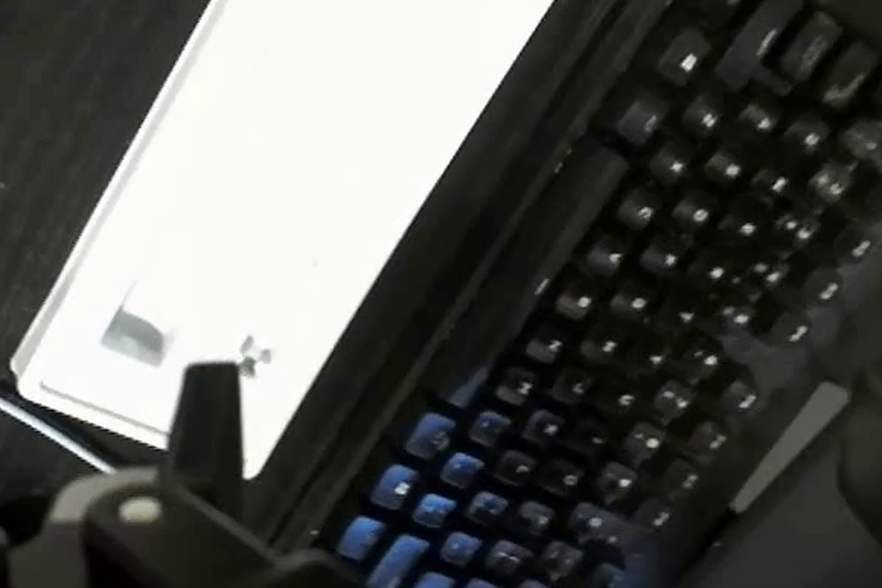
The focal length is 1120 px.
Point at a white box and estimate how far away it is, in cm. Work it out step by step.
Pixel: (296, 122)
Endpoints: (166, 78), (412, 218)
Apparent span = sqrt((412 - 166)^2 + (218 - 78)^2) = 283 px
Real span ≈ 9.8 cm
Distance from the camera = focal length * real span / apparent span = 1120 * 9.8 / 283 = 38.8 cm
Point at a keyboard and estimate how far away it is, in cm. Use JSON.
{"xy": [655, 247], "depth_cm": 39.4}
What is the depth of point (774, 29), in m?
0.372
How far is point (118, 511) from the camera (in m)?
0.115
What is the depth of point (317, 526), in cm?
41.3
